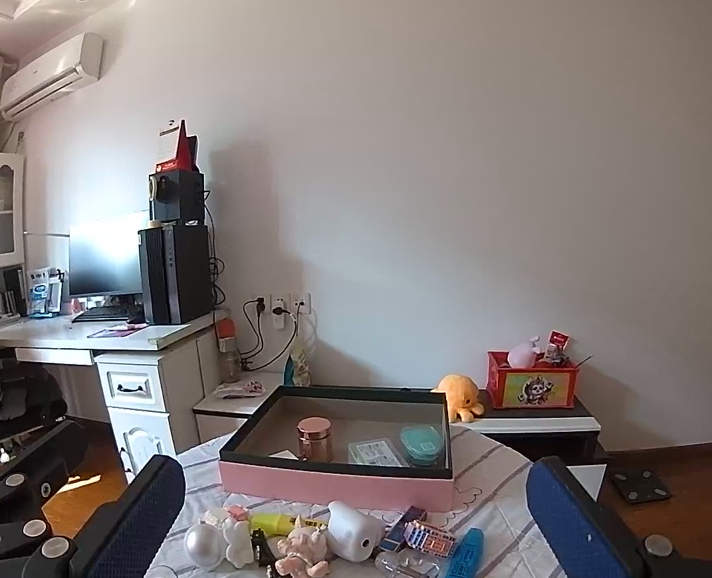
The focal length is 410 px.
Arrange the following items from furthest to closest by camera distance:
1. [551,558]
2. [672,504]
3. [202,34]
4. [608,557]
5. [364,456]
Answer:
[202,34]
[672,504]
[364,456]
[551,558]
[608,557]

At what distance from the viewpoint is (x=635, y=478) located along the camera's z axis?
4.592 ft

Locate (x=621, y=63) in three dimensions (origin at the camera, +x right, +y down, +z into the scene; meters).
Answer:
(1.211, -1.099, 1.392)

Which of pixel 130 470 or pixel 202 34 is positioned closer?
pixel 130 470

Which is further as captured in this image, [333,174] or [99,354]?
[333,174]

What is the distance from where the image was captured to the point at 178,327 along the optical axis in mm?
1392

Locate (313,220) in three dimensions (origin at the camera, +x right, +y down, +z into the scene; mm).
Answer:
(-172, -280, 1659)

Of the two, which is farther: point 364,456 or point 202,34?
point 202,34

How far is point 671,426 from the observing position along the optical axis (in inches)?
59.15

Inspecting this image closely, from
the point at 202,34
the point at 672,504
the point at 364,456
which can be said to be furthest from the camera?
the point at 202,34

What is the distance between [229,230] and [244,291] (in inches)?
11.00

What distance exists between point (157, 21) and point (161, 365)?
181.7cm

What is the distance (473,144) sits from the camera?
1.54 m

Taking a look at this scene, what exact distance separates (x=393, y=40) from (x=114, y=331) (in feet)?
5.37

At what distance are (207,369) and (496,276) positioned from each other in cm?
120.3

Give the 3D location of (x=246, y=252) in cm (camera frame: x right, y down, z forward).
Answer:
(-46.5, -16.1, 170.8)

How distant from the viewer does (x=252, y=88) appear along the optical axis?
64.57 inches

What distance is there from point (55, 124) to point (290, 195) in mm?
1644

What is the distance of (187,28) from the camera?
165.2 centimetres

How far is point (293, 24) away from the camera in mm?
1586

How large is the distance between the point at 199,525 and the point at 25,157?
271.3cm

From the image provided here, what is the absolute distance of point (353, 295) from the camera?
1.66m

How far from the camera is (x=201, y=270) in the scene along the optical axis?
158.3cm
